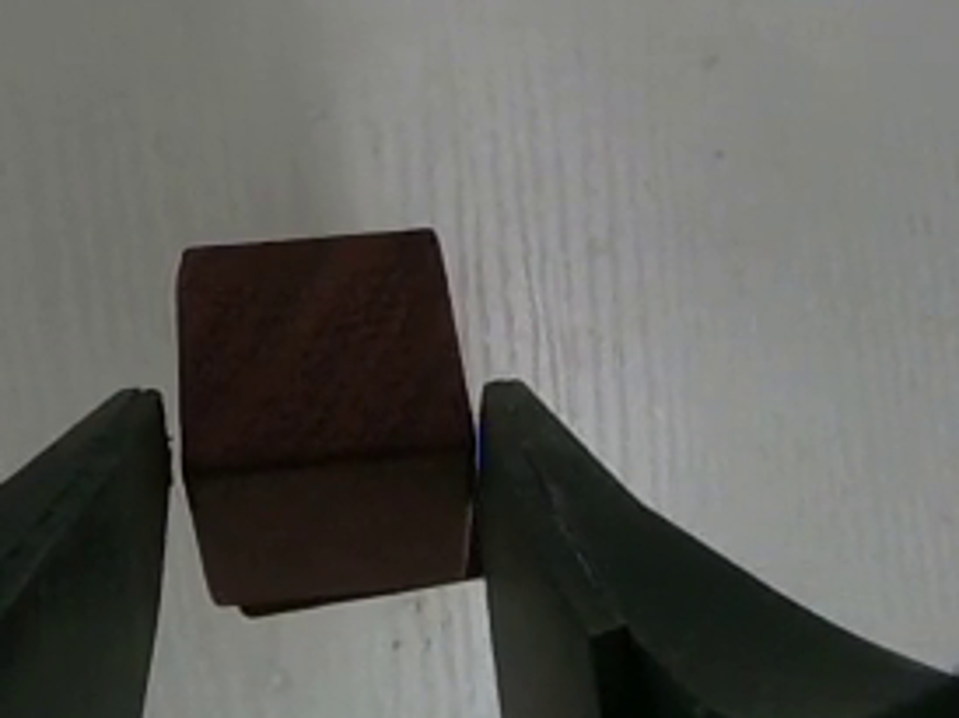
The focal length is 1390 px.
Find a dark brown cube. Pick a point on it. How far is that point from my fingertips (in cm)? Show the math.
Where the fingertips would meet: pixel (322, 420), depth ≈ 14.9 cm
Dark brown cube: pixel (323, 337), depth ≈ 14.7 cm
Forward = object depth - fingertip depth = 14.7 - 14.9 = -0.2 cm
Right of the fingertips ≈ 0.0 cm
Down from the fingertips ≈ -0.9 cm
Straight-line distance = √(forward² + right² + down²) = √((-0.2)² + 0.0² + (-0.9)²) = 0.9 cm
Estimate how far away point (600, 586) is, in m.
0.090
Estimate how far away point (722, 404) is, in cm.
23.6
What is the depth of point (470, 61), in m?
0.229
